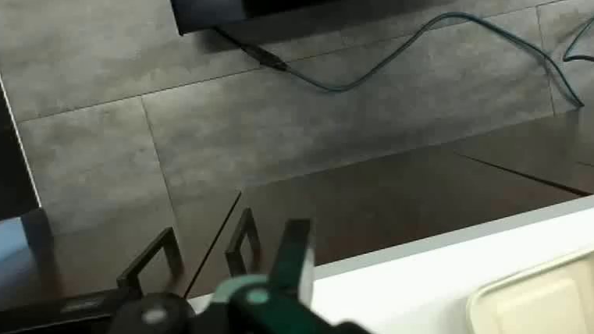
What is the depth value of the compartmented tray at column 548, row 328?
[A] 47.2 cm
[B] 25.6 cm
A

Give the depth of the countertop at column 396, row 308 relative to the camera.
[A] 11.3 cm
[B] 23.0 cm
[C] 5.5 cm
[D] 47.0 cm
D

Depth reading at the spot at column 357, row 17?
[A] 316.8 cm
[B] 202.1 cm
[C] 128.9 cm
C

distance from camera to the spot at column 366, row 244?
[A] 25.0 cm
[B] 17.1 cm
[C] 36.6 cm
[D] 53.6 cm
D

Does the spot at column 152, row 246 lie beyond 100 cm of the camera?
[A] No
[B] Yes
A

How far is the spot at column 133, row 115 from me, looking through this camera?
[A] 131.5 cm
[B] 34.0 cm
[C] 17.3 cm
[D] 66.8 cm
A

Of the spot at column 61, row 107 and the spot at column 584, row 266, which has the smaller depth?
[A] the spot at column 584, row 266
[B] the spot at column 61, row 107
A

